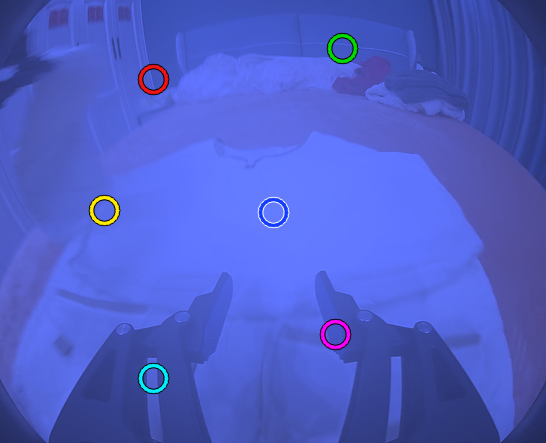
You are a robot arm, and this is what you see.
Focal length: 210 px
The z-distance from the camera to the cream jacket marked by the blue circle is 217 millimeters.
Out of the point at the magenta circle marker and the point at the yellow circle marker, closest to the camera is the point at the magenta circle marker.
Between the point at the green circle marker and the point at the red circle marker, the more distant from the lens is the point at the red circle marker.
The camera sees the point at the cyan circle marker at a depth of 91 millimeters.
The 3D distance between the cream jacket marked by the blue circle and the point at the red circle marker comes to 2108 millimeters.
